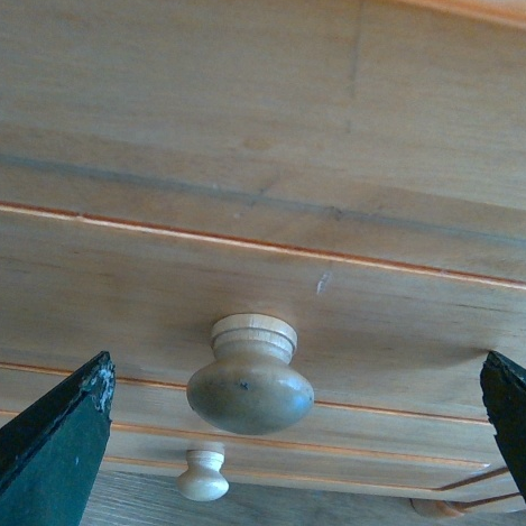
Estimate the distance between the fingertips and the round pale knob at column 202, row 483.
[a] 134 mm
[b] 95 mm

a

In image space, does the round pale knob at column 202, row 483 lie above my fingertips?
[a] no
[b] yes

a

